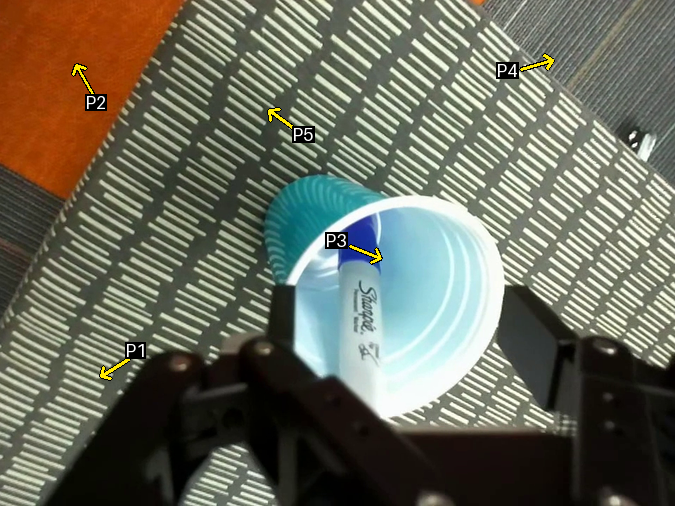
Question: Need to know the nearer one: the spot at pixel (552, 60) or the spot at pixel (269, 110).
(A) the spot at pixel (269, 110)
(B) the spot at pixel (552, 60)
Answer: A

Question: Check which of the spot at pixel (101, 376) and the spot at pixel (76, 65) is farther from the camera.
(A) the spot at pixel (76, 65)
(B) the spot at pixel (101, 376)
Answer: A

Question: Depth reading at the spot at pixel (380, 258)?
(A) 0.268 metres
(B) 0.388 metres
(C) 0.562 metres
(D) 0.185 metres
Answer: A

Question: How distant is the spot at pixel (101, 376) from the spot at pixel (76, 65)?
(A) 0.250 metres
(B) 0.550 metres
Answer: B

